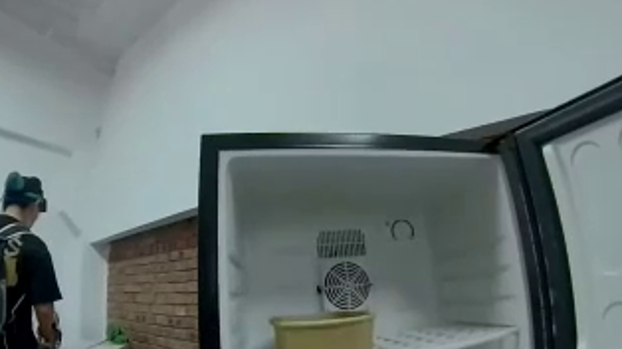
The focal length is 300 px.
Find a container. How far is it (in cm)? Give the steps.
Pixel: (327, 338)
Opposite edges: (276, 345), (373, 336)
Apparent size = √((373 - 276)² + (345 - 336)²) = 97 px
Real size ≈ 10.4 cm
Distance = focal length · real size / apparent size = 300 · 10.4 / 97 = 32.2 cm
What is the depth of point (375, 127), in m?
0.919
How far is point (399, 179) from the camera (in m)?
0.409
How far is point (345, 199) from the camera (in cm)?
46.8
